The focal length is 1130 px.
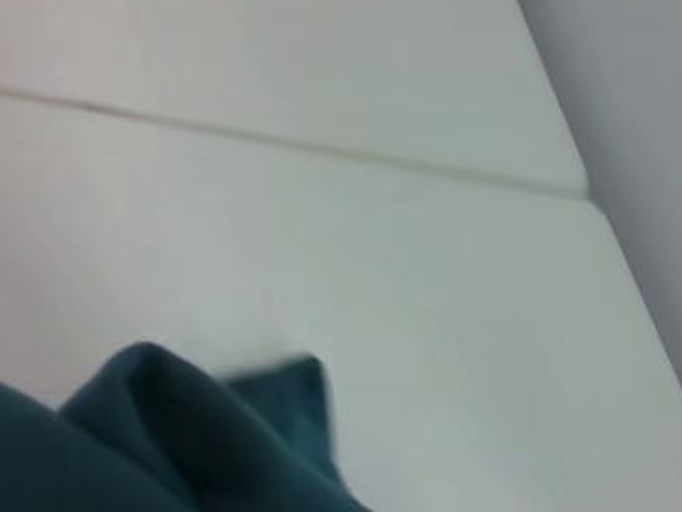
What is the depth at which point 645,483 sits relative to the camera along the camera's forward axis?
700mm

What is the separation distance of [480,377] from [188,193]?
20.3 centimetres

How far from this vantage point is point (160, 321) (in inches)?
18.25

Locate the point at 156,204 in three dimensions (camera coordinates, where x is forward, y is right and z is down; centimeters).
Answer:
(49.6, -8.0, -2.2)

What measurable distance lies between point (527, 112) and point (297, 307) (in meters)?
0.362

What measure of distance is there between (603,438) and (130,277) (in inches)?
13.69

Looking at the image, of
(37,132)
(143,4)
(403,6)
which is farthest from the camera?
(403,6)

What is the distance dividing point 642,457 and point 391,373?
23.6cm

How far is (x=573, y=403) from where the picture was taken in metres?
0.682

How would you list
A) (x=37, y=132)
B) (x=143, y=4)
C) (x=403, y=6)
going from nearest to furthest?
1. (x=37, y=132)
2. (x=143, y=4)
3. (x=403, y=6)

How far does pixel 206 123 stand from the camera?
1.797 feet

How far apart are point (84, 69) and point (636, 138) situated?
487 mm

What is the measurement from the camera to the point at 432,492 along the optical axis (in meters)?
0.541

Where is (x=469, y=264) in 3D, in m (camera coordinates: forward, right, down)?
(0.667, 0.076, 0.005)

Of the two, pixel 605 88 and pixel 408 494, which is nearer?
pixel 408 494

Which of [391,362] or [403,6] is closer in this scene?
[391,362]

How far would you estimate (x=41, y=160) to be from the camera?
0.460 metres

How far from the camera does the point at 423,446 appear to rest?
55.3 centimetres

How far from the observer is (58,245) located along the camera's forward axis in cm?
44.4

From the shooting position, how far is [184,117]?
1.763 feet

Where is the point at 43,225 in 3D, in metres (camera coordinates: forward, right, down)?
(0.444, -0.115, -0.012)

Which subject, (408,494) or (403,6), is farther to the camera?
(403,6)

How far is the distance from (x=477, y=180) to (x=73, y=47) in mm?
303
